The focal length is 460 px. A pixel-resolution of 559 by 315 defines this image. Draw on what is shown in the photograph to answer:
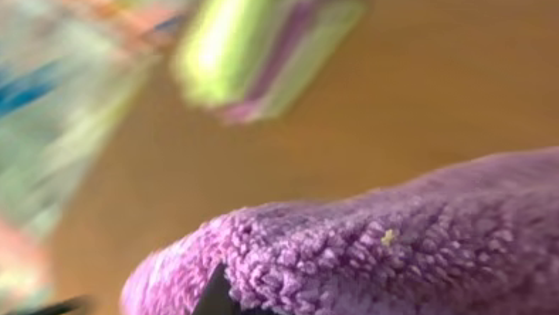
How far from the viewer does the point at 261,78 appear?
18.84 inches

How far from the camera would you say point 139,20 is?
3.473 feet

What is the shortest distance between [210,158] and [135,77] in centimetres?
61.2

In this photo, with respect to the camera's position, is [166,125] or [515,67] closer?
[515,67]

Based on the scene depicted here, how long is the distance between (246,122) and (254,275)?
1.591ft

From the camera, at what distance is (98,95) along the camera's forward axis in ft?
3.574

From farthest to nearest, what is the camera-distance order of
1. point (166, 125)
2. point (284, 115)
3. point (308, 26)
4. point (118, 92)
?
point (118, 92)
point (166, 125)
point (284, 115)
point (308, 26)

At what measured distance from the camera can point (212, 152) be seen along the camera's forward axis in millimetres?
588

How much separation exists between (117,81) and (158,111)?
0.396 m

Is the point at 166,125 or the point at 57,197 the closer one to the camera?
the point at 166,125

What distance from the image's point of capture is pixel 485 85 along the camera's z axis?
35.2 cm

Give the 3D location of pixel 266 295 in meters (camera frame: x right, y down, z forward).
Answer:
(-0.002, 0.022, 0.076)

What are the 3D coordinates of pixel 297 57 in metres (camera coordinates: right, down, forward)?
(0.018, -0.105, 0.478)

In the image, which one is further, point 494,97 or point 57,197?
point 57,197

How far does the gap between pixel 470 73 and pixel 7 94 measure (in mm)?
1015

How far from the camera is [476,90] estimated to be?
0.356 meters

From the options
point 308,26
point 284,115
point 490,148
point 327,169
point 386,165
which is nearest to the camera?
point 490,148

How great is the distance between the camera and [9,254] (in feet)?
3.752

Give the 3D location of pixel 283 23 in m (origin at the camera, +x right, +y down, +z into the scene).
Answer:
(0.003, -0.135, 0.457)

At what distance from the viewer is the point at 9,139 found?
1048mm

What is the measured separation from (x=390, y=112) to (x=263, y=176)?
0.157 meters

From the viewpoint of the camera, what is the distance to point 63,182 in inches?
44.51

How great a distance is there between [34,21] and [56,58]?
3.68 inches
